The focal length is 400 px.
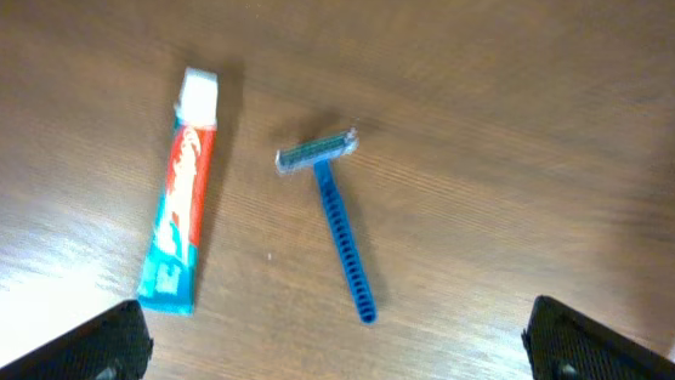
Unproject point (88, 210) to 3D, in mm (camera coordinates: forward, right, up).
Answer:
(241, -152, -13)

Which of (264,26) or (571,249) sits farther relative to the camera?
(571,249)

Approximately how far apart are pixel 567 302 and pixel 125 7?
12.52 inches

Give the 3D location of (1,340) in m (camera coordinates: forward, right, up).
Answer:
(0.258, -0.217, -0.097)

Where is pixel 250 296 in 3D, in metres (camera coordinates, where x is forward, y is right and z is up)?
(0.250, -0.054, -0.067)

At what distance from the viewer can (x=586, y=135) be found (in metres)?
0.228

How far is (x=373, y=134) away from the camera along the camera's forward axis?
230 mm

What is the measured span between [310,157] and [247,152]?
0.042 m

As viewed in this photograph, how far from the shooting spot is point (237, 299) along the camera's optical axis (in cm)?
25.0

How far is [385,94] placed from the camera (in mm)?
225

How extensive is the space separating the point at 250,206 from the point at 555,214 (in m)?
0.185

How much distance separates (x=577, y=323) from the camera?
0.255 ft

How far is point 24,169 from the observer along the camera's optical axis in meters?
0.237

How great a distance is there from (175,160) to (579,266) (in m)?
0.249

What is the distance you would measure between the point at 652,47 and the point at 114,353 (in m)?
0.288

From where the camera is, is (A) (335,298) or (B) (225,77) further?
(A) (335,298)

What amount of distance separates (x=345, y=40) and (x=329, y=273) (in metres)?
0.139

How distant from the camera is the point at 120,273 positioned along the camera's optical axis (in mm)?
248

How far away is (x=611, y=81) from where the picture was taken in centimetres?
22.2

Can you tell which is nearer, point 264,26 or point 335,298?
point 264,26

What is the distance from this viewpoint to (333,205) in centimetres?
23.1
